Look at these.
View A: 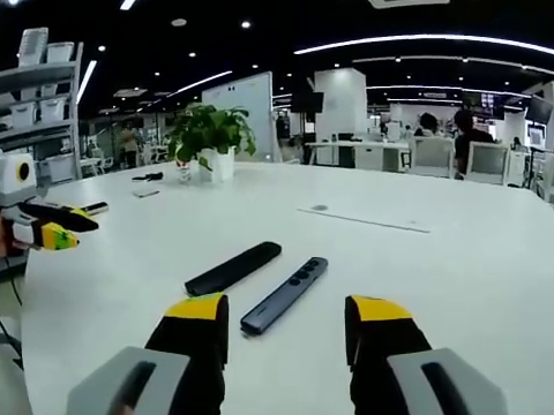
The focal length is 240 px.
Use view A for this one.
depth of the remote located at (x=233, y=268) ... 12 inches
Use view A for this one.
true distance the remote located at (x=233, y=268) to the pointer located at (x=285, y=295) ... 3 inches
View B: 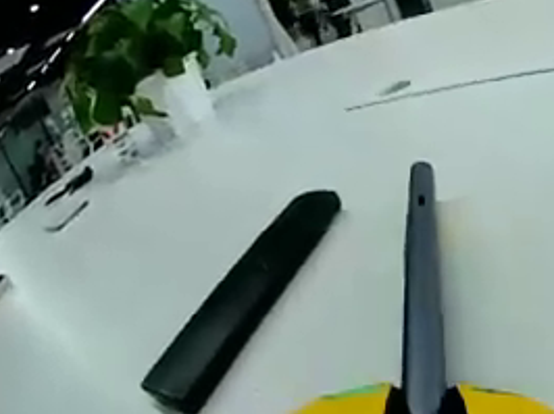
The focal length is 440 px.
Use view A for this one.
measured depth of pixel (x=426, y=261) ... 12 inches
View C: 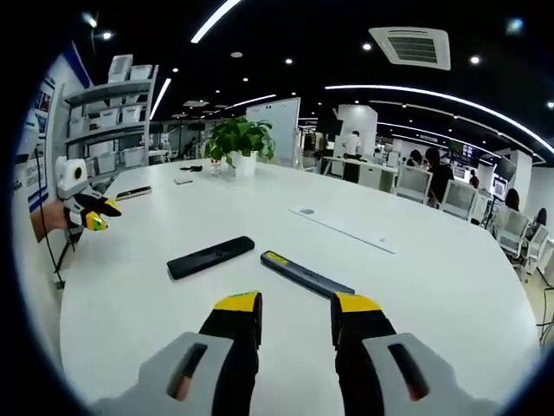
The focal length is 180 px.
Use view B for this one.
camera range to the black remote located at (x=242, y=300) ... 8 inches
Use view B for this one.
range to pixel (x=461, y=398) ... 4 inches
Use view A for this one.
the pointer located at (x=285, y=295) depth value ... 10 inches
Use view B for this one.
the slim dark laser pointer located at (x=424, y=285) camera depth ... 5 inches
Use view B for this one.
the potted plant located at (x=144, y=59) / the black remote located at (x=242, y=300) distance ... 24 inches
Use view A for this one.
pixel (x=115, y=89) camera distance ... 183 inches
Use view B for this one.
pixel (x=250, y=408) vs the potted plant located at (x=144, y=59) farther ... The potted plant located at (x=144, y=59)
